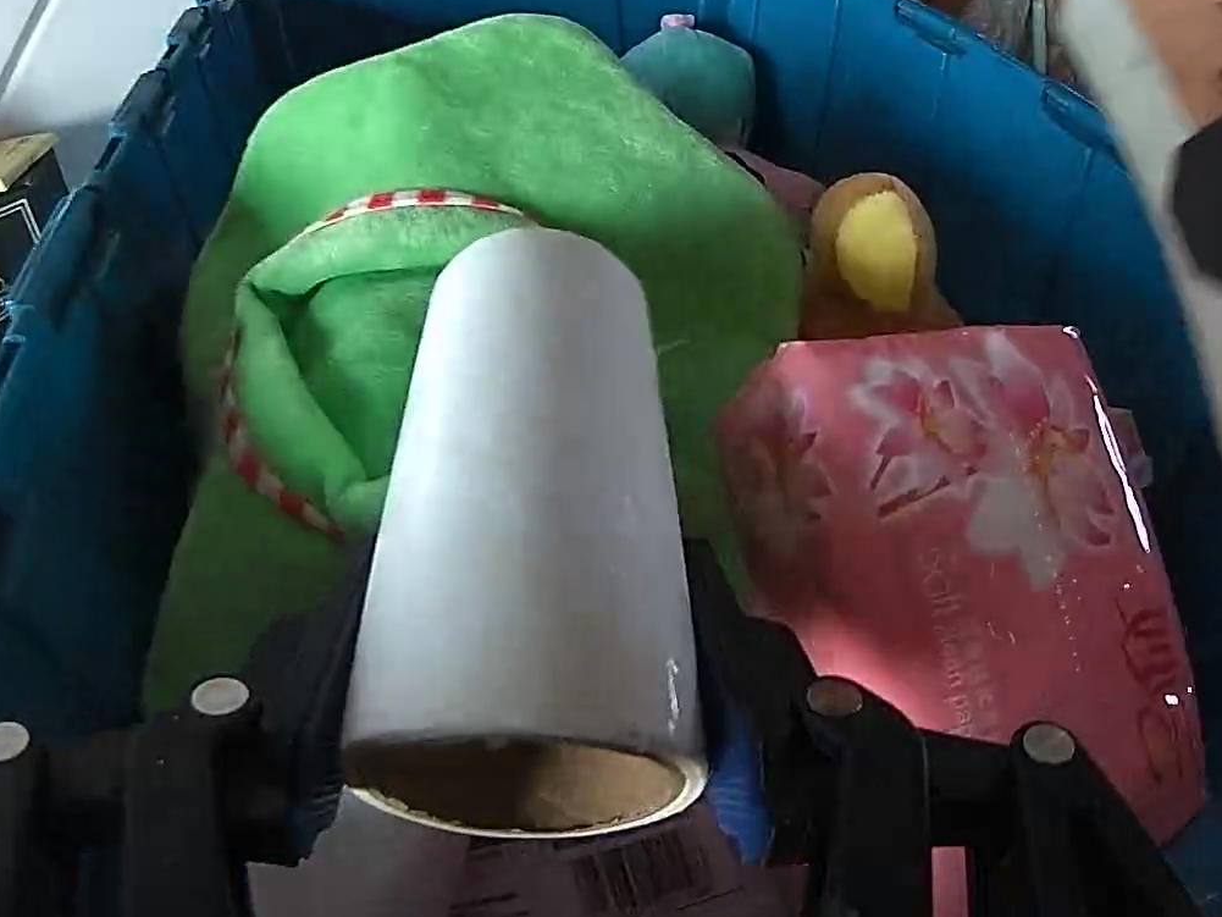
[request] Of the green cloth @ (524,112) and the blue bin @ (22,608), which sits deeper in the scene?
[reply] Looks like the green cloth.
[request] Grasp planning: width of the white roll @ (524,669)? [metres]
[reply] 0.041 metres wide.
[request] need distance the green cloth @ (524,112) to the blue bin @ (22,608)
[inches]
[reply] Estimated: 6.6 inches.
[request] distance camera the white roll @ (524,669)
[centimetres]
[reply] Its depth is about 7.7 centimetres.
